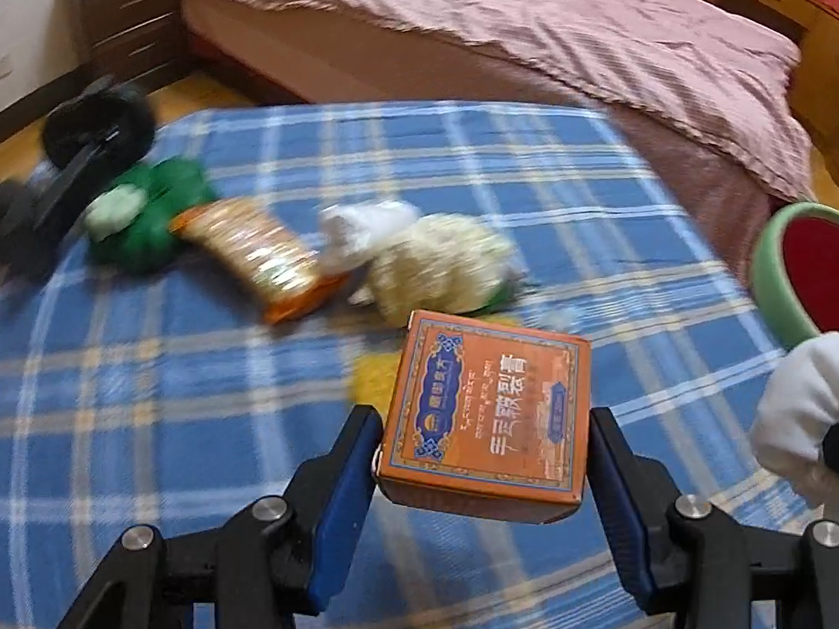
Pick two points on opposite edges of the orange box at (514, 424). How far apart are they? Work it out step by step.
Physical span ~ 4.6 cm
Edges: (391, 404), (587, 436)
Span in pixels = sqrt((587 - 391)**2 + (436 - 404)**2) = 199 px
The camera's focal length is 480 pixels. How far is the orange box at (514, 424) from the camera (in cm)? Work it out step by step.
Depth = focal length * physical span / span in pixels = 480 * 4.6 / 199 = 11.1 cm
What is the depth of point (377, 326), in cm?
24.6
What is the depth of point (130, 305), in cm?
21.7
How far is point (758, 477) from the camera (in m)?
0.222
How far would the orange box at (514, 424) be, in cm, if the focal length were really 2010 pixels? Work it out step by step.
Depth = focal length * physical span / span in pixels = 2010 * 4.6 / 199 = 46.5 cm
